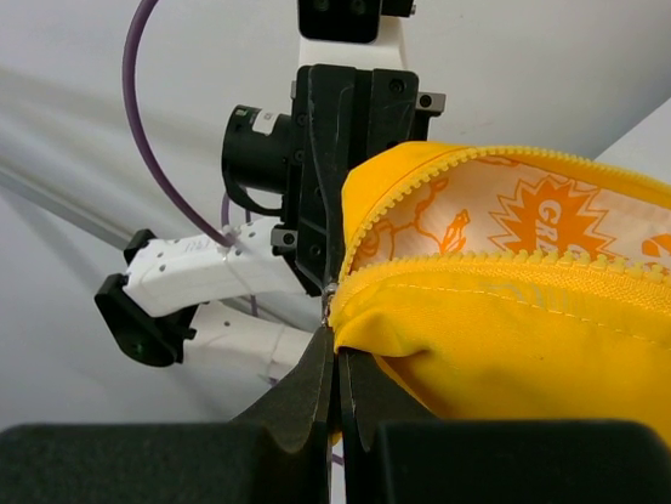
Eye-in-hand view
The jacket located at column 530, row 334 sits 11.6 centimetres from the camera.
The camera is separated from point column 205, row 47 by 69.2 centimetres.
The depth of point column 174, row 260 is 44.3 centimetres.
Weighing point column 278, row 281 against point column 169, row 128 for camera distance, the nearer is point column 278, row 281.
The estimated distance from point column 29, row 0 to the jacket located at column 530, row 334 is 80.5 centimetres.
